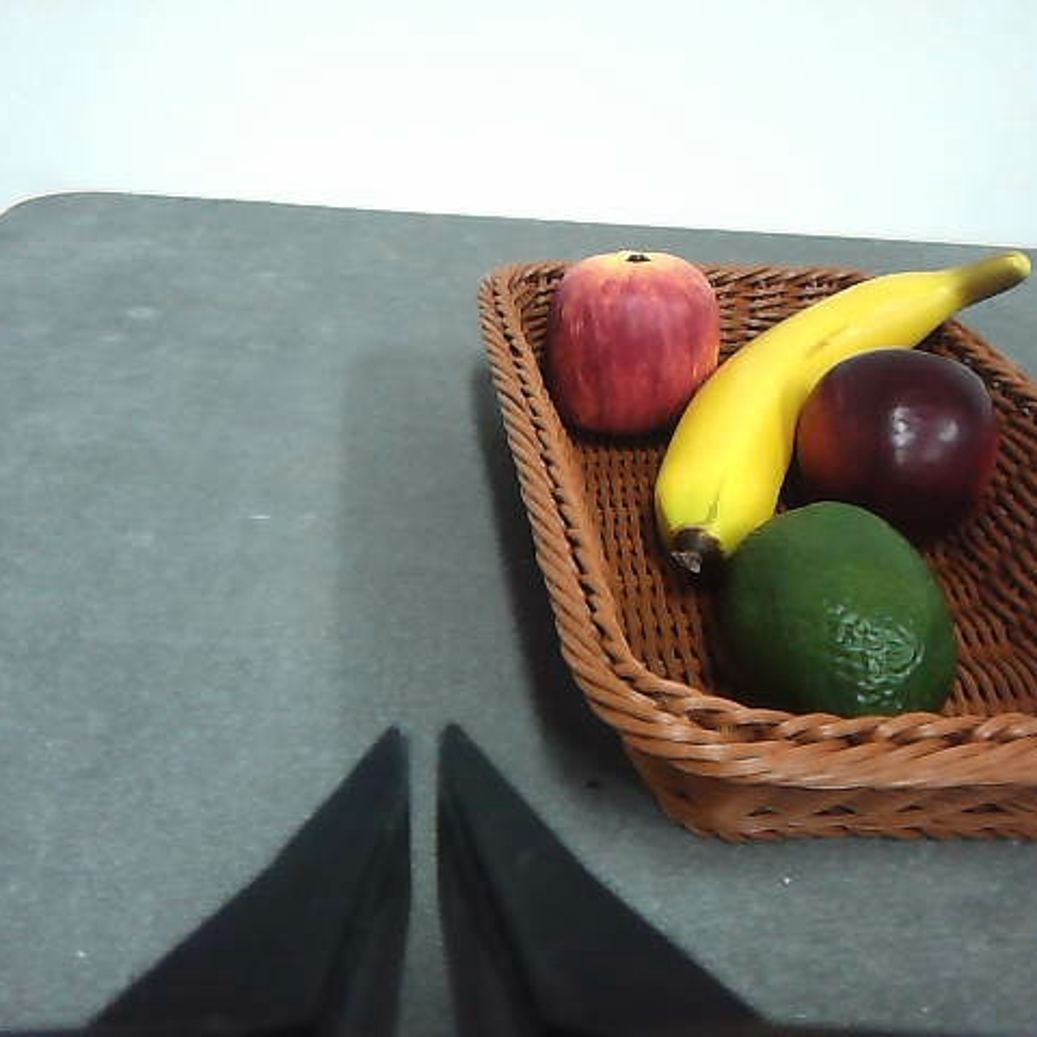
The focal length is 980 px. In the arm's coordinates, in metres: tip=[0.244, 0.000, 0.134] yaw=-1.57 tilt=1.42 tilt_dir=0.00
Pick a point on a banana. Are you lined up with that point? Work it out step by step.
Banana: at (778, 405)
Spot straight below the gripper: below the image
Offset right in the image ~ 0.128 m
Offset up in the image ~ 0.237 m
Image right, in the arm's axes = (cos(yaw), sin(yaw)) = (cos(-1.57), sin(-1.57)) = (0.001, -1.000)
Image up, in the arm's axes = (-sin(yaw), cos(yaw)) = (1.000, 0.001)
Move = offset right * image right + offset up * image up = 0.128 * (0.001, -1.000) + 0.237 * (1.000, 0.001) = (0.237, -0.128) m
Goal = tip + move = (0.244, 0.000) + (0.237, -0.128) = (0.481, -0.128) m
Length of the move = sqrt(0.237**2 + (-0.128)**2) = 0.269 m
Lined up (within 0.02 m)? 0.269 >= 0.02, so no
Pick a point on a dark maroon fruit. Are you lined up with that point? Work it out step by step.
Dark maroon fruit: at (897, 437)
Spot straight below the gripper: below the image
Offset right in the image ~ 0.155 m
Offset up in the image ~ 0.202 m
Image right, in the arm's axes = (cos(yaw), sin(yaw)) = (cos(-1.57), sin(-1.57)) = (0.001, -1.000)
Image up, in the arm's axes = (-sin(yaw), cos(yaw)) = (1.000, 0.001)
Move = offset right * image right + offset up * image up = 0.155 * (0.001, -1.000) + 0.202 * (1.000, 0.001) = (0.202, -0.155) m
Goal = tip + move = (0.244, 0.000) + (0.202, -0.155) = (0.446, -0.155) m
Length of the move = sqrt(0.202**2 + (-0.155)**2) = 0.255 m
Lined up (within 0.02 m)? 0.255 >= 0.02, so no
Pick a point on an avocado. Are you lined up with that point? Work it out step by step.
Avocado: at (832, 608)
Spot straight below the gripper: below the image
Offset right in the image ~ 0.103 m
Offset up in the image ~ 0.112 m
Image right, in the arm's axes = (cos(yaw), sin(yaw)) = (cos(-1.57), sin(-1.57)) = (0.001, -1.000)
Image up, in the arm's axes = (-sin(yaw), cos(yaw)) = (1.000, 0.001)
Move = offset right * image right + offset up * image up = 0.103 * (0.001, -1.000) + 0.112 * (1.000, 0.001) = (0.112, -0.103) m
Goal = tip + move = (0.244, 0.000) + (0.112, -0.103) = (0.356, -0.103) m
Length of the move = sqrt(0.112**2 + (-0.103)**2) = 0.152 m
Lined up (within 0.02 m)? 0.152 >= 0.02, so no
